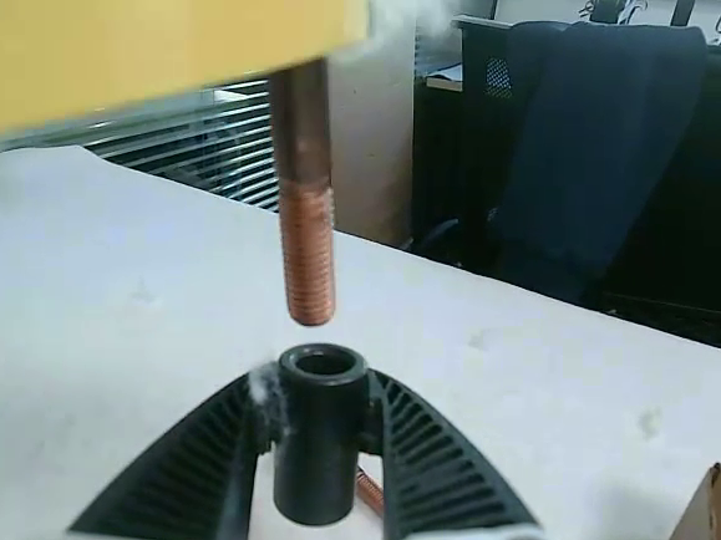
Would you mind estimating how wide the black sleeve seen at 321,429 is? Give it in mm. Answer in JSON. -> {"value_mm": 18}
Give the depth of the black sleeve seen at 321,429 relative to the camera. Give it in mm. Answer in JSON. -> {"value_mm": 116}
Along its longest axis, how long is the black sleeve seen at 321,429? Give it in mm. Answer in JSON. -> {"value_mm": 40}
